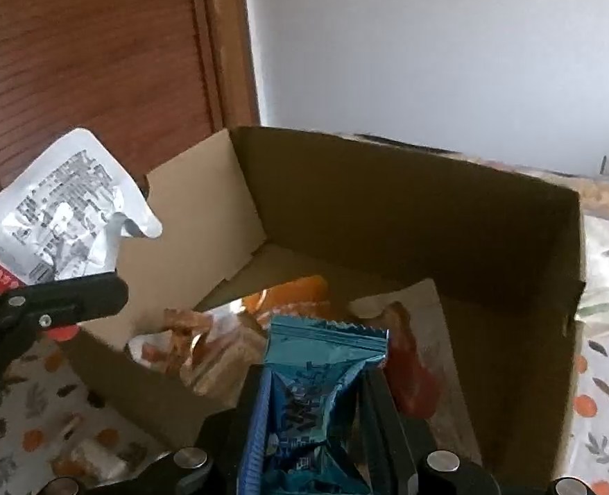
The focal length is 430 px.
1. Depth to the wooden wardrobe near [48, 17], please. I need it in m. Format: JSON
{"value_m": 0.656}
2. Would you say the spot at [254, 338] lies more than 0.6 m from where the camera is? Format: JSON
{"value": false}
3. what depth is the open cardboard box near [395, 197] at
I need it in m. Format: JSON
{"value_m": 0.331}
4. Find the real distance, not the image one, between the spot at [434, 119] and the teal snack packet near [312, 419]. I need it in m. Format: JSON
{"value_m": 1.990}
